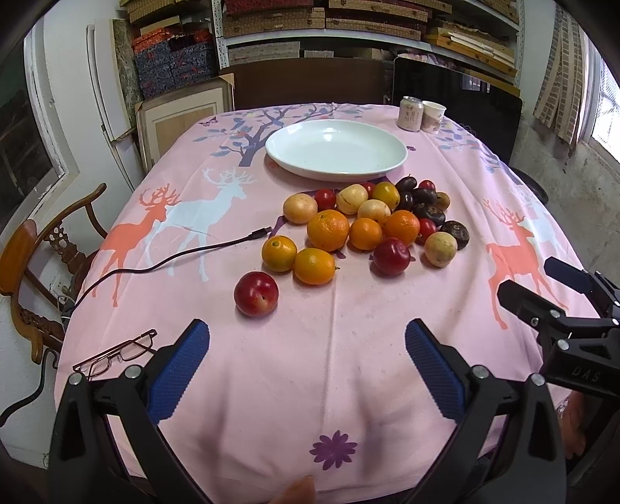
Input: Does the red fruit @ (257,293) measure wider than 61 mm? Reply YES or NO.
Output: NO
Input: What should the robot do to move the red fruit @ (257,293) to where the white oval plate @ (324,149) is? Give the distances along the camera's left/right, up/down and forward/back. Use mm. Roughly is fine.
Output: 78 mm right; 241 mm up; 232 mm forward
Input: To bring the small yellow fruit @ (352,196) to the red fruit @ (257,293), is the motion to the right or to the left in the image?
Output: left
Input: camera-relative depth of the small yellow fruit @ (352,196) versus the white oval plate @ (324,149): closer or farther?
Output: closer
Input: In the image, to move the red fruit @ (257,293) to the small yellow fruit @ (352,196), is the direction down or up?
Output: up
